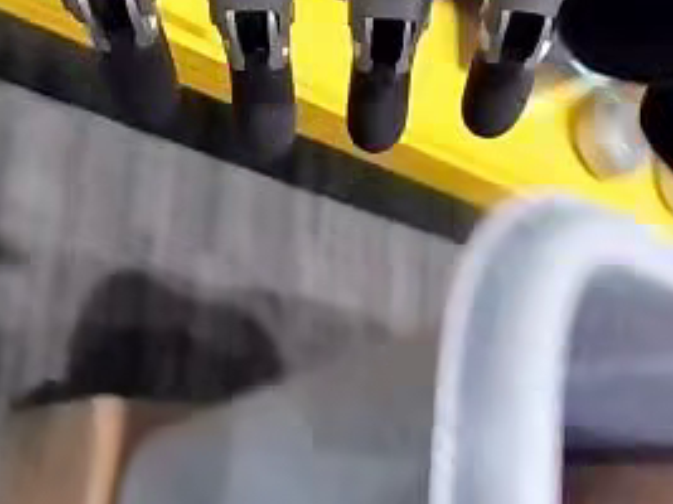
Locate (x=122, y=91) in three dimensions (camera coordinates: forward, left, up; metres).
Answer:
(0.157, 0.042, 0.032)

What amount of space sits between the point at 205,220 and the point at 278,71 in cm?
54.6

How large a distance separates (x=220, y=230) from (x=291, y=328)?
0.11 m

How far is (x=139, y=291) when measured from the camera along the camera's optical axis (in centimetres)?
65.2

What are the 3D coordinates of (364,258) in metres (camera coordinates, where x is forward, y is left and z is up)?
(0.793, -0.029, -0.007)

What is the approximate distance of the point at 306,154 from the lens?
30.61 inches

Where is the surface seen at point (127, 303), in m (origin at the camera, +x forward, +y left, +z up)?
(0.644, 0.170, -0.042)

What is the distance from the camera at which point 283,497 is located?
357 mm

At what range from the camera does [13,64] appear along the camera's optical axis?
0.63 metres

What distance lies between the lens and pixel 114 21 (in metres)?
0.14

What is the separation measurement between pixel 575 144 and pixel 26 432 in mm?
522

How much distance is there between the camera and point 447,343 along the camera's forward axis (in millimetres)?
280

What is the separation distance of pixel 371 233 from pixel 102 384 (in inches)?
12.40

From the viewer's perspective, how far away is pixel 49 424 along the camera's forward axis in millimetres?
576

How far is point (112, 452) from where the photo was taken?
0.54 m

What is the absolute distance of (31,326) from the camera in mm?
598
